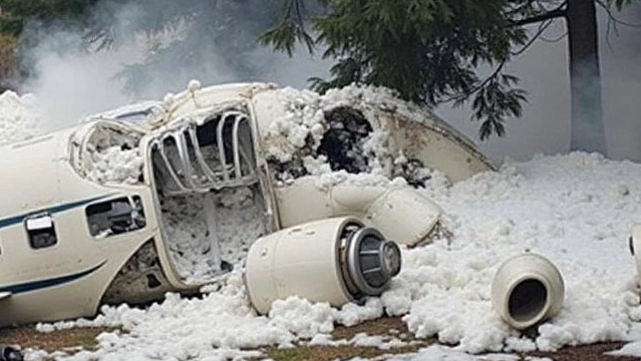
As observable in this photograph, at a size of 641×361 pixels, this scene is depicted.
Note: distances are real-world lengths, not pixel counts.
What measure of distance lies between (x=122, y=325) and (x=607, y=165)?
539 centimetres

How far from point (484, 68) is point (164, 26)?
724 centimetres

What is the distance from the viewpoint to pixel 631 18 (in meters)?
19.8

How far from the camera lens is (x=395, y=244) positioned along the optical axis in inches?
329

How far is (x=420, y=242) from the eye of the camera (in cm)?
931

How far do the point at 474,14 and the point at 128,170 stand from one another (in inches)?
167

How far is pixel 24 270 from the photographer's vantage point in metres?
8.63

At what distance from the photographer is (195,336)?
7.91m

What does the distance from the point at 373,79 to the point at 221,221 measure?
10.6 ft

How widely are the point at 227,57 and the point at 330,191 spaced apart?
13.2m

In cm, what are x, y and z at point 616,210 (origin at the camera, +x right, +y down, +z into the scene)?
(245, 25, 1054)

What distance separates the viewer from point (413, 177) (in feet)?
35.6

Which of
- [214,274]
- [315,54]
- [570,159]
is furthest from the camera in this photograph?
[315,54]

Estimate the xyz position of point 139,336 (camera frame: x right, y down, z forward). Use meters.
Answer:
(-1.20, 1.04, 8.15)

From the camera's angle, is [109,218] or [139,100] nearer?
[109,218]

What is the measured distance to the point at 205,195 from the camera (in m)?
9.51

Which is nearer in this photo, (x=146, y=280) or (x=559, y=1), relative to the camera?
(x=146, y=280)

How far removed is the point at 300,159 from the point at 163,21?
13410 millimetres

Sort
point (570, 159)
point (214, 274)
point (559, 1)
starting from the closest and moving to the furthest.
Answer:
point (214, 274), point (570, 159), point (559, 1)

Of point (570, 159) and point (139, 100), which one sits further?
point (139, 100)

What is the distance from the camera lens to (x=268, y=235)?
9.15 metres

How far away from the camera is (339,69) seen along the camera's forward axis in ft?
42.9

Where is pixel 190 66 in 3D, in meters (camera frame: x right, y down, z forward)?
(-2.40, -2.10, 22.70)
